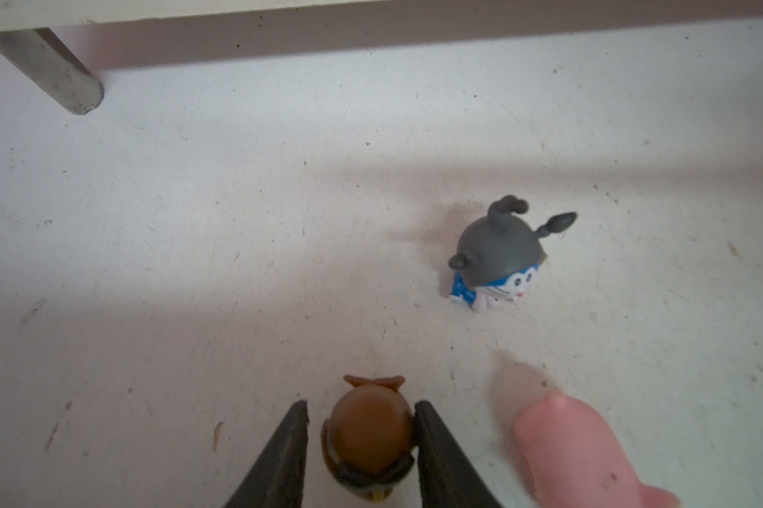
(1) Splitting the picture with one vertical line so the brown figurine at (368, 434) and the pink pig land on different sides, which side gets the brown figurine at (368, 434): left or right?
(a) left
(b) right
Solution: (a) left
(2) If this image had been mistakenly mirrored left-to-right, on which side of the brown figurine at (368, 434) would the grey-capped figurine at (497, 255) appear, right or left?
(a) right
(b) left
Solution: (b) left
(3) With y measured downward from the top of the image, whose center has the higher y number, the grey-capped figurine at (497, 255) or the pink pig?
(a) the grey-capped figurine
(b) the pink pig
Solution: (b) the pink pig
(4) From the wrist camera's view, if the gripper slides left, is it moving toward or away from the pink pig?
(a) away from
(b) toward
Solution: (a) away from
